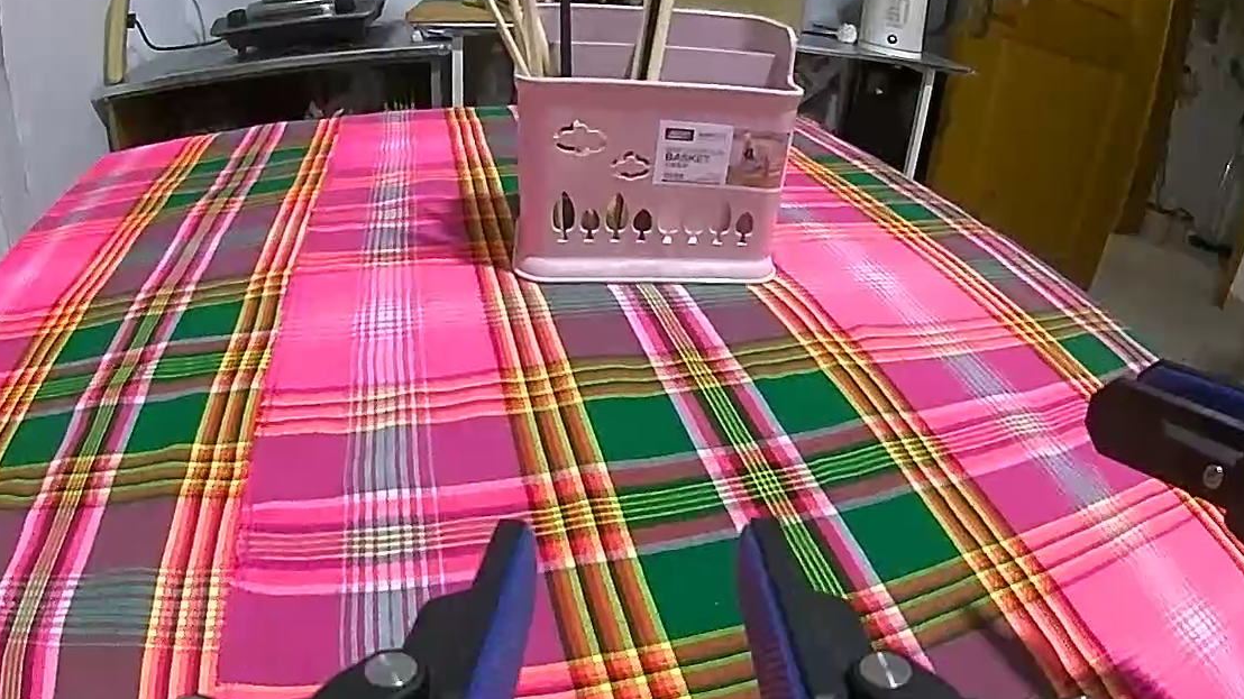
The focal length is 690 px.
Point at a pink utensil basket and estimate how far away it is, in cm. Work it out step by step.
Position in the image: (640, 177)
Endpoints: (519, 142), (790, 146)
Size in the image = sqrt((790 - 519)^2 + (146 - 142)^2) = 271 px
Physical size: about 13.9 cm
Depth = focal length * physical size / size in the image = 690 * 13.9 / 271 = 35.4 cm
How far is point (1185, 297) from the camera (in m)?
2.266
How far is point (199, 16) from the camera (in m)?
1.327
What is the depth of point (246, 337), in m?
0.300
